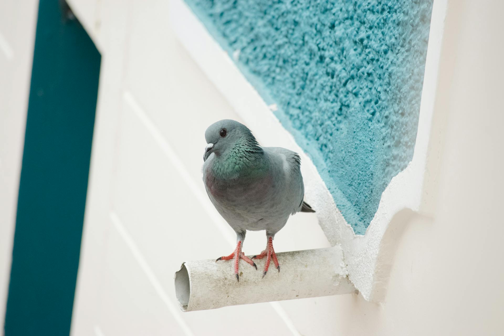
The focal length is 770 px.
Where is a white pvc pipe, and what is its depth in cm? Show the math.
Location: (258, 289)
Opposite edges: (175, 289), (347, 272)
Size in the image = √((347 − 175)² + (289 − 272)²) = 173 px
Real size ≈ 25.8 cm
Depth = focal length × real size / size in the image = 770 × 25.8 / 173 = 114.8 cm
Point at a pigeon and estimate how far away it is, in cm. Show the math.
Location: (251, 186)
Opposite edges: (226, 119), (279, 269)
Size in the image = √((279 − 226)² + (269 − 119)²) = 159 px
Real size ≈ 22.6 cm
Depth = focal length × real size / size in the image = 770 × 22.6 / 159 = 109.4 cm
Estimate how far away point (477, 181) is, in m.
0.906
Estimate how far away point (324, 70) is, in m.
1.258
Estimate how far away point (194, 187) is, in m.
1.552
